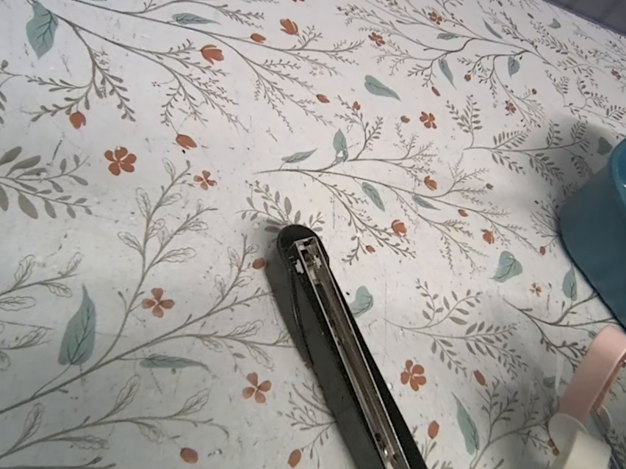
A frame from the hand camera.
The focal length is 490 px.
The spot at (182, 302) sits 25 cm from the camera.
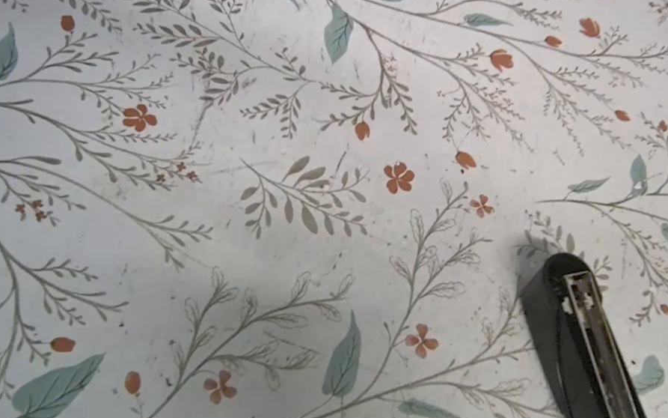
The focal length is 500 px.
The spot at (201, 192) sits 25 cm from the camera.
